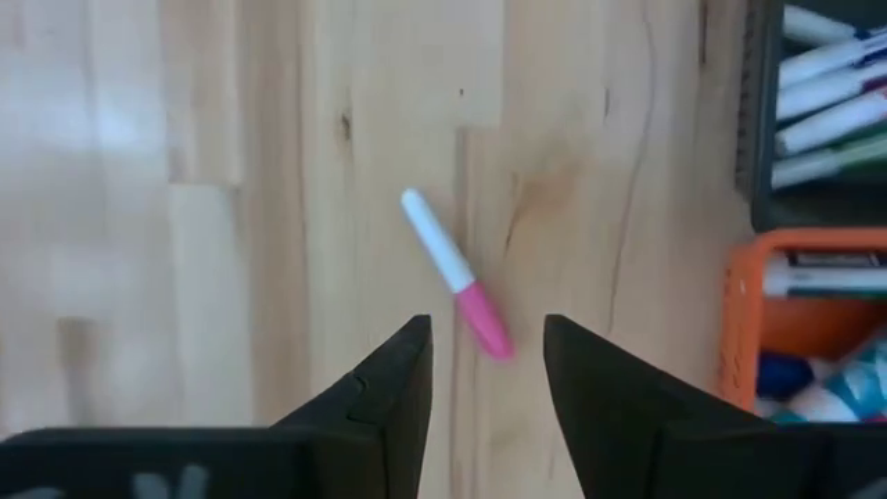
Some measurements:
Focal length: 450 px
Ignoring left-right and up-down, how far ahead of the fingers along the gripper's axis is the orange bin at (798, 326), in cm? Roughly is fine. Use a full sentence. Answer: The axial distance from the jaws to the orange bin at (798, 326) is 6 centimeters.
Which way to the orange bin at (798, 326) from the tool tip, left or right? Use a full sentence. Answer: With respect to the fingers, the orange bin at (798, 326) is located on the right.
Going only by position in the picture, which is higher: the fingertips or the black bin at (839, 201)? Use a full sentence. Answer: In the picture, the black bin at (839, 201) appears higher than the fingertips.
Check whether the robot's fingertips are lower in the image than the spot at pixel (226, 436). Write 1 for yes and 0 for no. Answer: 0.
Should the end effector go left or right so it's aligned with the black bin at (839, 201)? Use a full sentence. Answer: In the photo, the black bin at (839, 201) is found to the right of the gripper.
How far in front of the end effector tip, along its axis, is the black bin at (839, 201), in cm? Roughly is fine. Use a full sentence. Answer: The gripper's remaining advance to be level with the black bin at (839, 201) is 6 centimeters.
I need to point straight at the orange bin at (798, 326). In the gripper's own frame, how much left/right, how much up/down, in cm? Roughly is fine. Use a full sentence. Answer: To line the gripper up with the orange bin at (798, 326) in its own frame, it should move 13 centimeters right and 3 centimeters down.
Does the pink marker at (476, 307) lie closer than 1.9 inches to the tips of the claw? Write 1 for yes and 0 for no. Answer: 0
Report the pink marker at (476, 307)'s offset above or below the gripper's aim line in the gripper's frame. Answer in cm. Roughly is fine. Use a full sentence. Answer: The TCP, moving up or down in the tool frame to center on the pink marker at (476, 307), needs to go 4 centimeters down.
